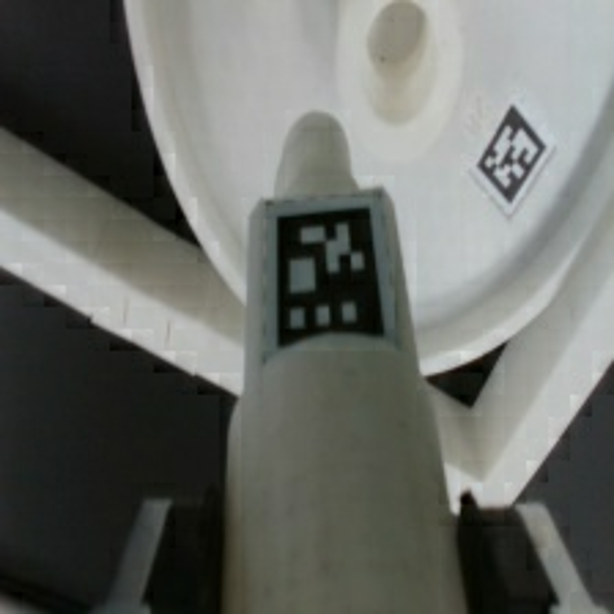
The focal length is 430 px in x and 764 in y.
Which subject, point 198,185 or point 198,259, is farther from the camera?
point 198,259

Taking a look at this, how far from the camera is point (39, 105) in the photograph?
0.654ft

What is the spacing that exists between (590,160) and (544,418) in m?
0.071

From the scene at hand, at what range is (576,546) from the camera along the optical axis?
29.0 centimetres

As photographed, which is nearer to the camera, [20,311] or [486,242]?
[486,242]

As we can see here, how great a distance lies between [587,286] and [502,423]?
0.198ft

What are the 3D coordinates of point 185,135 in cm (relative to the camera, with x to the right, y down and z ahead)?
(-5.5, -4.1, 18.8)

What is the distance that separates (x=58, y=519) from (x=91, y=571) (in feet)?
0.139

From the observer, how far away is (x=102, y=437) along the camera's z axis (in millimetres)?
288

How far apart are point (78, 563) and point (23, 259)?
8.38 inches

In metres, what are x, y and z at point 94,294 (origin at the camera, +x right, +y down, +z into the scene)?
(-0.100, -0.002, 0.201)

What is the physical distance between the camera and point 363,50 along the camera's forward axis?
0.537ft

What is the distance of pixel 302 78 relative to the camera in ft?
0.594

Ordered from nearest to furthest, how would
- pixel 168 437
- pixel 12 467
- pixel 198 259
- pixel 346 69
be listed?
1. pixel 346 69
2. pixel 198 259
3. pixel 168 437
4. pixel 12 467

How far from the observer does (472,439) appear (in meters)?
0.244

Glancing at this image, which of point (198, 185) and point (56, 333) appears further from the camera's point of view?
point (56, 333)

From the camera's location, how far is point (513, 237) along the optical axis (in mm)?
199

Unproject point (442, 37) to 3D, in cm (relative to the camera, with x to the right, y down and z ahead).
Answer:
(4.4, -5.0, 14.4)

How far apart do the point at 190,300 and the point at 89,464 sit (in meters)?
0.148

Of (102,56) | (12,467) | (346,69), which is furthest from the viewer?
(12,467)

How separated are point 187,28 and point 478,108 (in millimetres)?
120

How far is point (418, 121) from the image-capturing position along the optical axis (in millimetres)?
162

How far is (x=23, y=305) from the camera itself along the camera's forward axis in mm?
248
